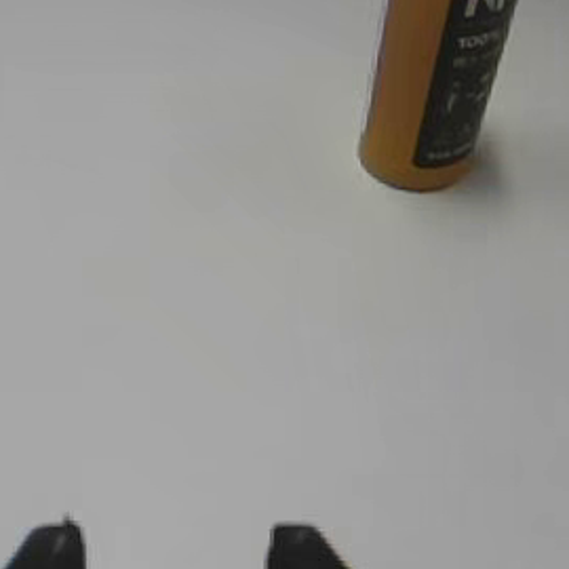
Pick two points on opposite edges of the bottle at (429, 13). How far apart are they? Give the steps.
Real span ≈ 4.3 cm
Opposite edges: (386, 6), (506, 28)
Span in the image = √((506 - 386)² + (28 - 6)²) = 122 px
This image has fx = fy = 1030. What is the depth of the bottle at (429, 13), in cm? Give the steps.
Distance = focal length · real span / span in the image = 1030 · 4.3 / 122 = 36.3 cm
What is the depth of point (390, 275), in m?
0.402
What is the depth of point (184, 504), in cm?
34.2
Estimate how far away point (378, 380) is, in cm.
37.0
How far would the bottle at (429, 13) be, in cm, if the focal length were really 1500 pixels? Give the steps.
Distance = focal length · real span / span in the image = 1500 · 4.3 / 122 = 52.9 cm
